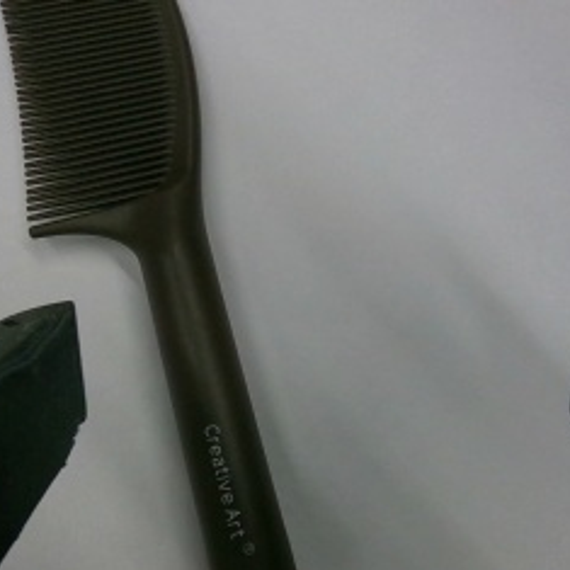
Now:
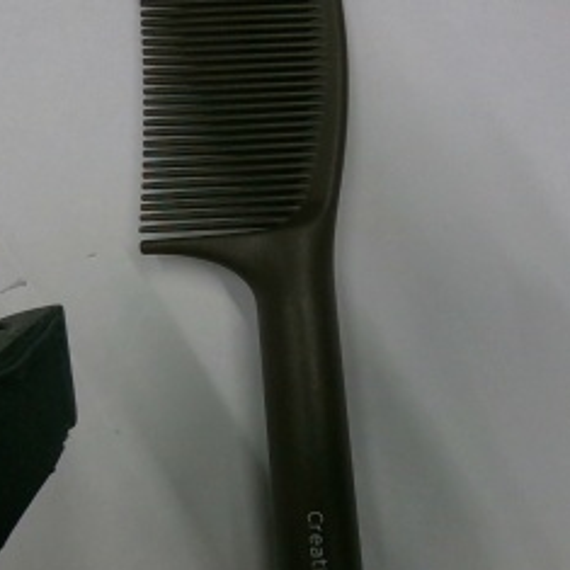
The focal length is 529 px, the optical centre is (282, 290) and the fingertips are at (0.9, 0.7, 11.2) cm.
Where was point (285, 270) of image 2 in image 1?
[158, 227]
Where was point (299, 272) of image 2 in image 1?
[170, 226]
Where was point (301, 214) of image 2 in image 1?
[168, 180]
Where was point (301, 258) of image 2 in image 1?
[171, 214]
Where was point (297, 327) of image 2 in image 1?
[174, 272]
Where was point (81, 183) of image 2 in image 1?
out of view
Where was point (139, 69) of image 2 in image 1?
[11, 74]
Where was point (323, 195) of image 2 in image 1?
[185, 160]
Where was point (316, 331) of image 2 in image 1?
[193, 274]
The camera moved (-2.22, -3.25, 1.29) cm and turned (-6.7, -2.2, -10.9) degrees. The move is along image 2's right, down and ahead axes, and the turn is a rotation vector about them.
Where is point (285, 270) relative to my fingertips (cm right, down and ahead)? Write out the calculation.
Match in image 1: (158, 227)
Lens distortion: small
With the camera's turn undone = (158, 227) rotated by (6.7, 2.2, 10.9) degrees = (197, 143)
Disparity in y = 143 - 270 = -127 px
Pixels from centre = 143 - 290 = -147 px
Depth = (focal length · move down - pixels from centre · move ahead) / disparity = (529 · (-3.25) - (-147) · 1.29) / (-127) = (-1719.25 - (-189.63)) / (-127) = -1529.62 / (-127) = 12.0 cm
Right of the camera = (x - centre x) · depth / focal length = (285 - 282) · 12.0 / 529 = 0.1 cm
Down from the camera = (y - centre y) · depth / focal length = (270 - 290) · 12.0 / 529 = -0.5 cm
From the fingertips = (right, down, depth) - fingertips = (0.1, -0.5, 12.0) - (0.9, 0.7, 11.2) = (-0.8, -1.2, 0.8) cm
Would closing now pinch that exact spot? maybe
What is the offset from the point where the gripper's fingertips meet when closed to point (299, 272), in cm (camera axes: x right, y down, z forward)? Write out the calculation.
Match in image 1: (170, 226)
Lens distortion: small
With the camera's turn undone = (170, 226) rotated by (6.7, 2.2, 10.9) degrees = (209, 144)
Disparity in y = 144 - 272 = -128 px
Pixels from centre = 144 - 290 = -146 px
Depth = (focal length · move down - pixels from centre · move ahead) / disparity = (529 · (-3.25) - (-146) · 1.29) / (-128) = (-1719.25 - (-188.34)) / (-128) = -1530.91 / (-128) = 12.0 cm
Right of the camera = (x - centre x) · depth / focal length = (299 - 282) · 12.0 / 529 = 0.4 cm
Down from the camera = (y - centre y) · depth / focal length = (272 - 290) · 12.0 / 529 = -0.4 cm
From the fingertips = (right, down, depth) - fingertips = (0.4, -0.4, 12.0) - (0.9, 0.7, 11.2) = (-0.5, -1.1, 0.8) cm
Would closing now pinch that exact spot? maybe
